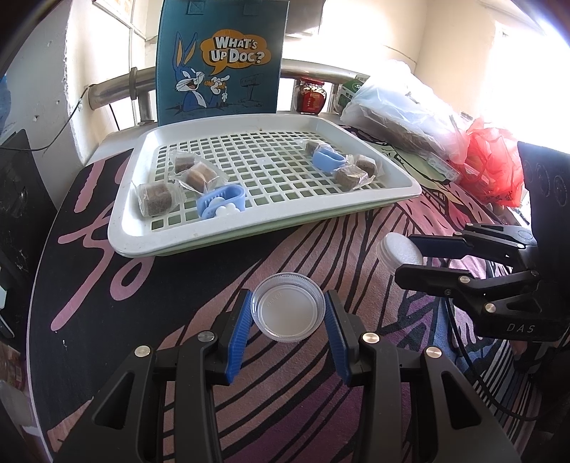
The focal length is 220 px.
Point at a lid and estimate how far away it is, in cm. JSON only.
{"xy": [288, 302], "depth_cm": 12.3}
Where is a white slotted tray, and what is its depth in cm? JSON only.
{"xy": [258, 150], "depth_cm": 27.4}
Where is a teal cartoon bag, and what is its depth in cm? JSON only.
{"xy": [198, 76], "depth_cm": 31.1}
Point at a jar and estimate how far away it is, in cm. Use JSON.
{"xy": [309, 95], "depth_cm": 47.1}
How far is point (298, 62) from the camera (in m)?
0.453
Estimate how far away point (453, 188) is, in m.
0.324
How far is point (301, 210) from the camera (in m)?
0.151
